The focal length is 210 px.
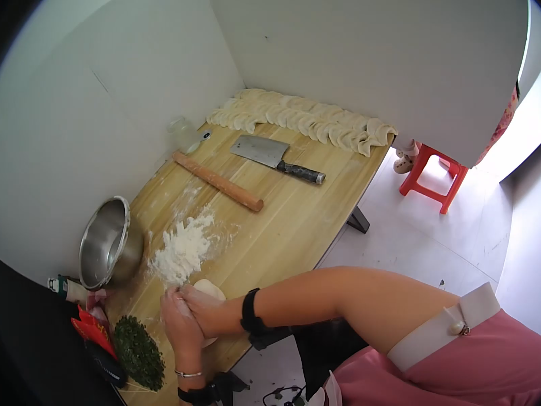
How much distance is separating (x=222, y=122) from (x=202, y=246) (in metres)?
0.416

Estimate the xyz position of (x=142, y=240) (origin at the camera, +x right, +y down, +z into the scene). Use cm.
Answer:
(-36.5, 10.6, 50.5)

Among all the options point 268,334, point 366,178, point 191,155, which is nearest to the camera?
point 268,334

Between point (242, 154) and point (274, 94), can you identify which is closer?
point (242, 154)

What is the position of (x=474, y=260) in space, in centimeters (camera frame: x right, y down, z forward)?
(114.3, 33.2, 71.3)

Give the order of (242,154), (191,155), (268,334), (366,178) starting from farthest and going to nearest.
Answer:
(191,155) → (242,154) → (366,178) → (268,334)

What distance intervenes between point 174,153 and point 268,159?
33.8 centimetres

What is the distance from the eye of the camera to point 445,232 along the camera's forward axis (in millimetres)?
881

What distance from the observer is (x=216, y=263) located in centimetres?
42.7

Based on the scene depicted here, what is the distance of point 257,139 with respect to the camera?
0.560 meters

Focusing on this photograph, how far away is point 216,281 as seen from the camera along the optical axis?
1.335 feet

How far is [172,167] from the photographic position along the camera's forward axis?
63.3cm

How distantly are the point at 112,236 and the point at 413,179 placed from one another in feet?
4.515

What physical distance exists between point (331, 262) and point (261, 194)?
0.718 metres

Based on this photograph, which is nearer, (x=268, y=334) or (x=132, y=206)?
(x=268, y=334)

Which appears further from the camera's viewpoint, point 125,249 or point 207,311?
point 125,249

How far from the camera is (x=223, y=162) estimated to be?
1.854ft

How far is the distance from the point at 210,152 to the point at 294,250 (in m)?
0.396

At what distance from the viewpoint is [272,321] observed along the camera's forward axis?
0.262 meters

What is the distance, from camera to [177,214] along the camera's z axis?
527 millimetres

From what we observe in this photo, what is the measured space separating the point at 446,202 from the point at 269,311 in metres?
1.129

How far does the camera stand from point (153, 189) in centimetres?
60.9

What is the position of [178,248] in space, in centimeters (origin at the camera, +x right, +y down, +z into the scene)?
(-21.8, 10.5, 44.8)
